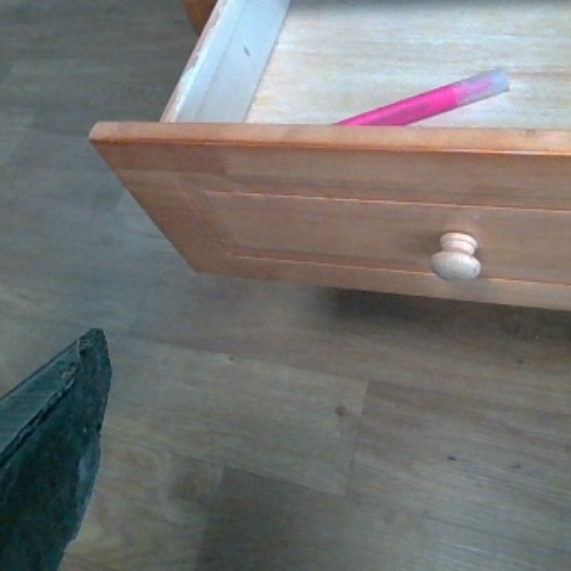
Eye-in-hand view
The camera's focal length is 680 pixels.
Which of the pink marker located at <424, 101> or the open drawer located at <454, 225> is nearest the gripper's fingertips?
The open drawer
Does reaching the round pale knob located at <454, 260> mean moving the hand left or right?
Right
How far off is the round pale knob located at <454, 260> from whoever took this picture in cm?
32.3 cm
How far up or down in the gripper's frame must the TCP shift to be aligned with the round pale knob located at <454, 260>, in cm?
11.9 cm down
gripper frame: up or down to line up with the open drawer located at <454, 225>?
Down
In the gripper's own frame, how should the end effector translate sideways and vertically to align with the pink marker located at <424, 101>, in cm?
5.7 cm right, 9.3 cm down
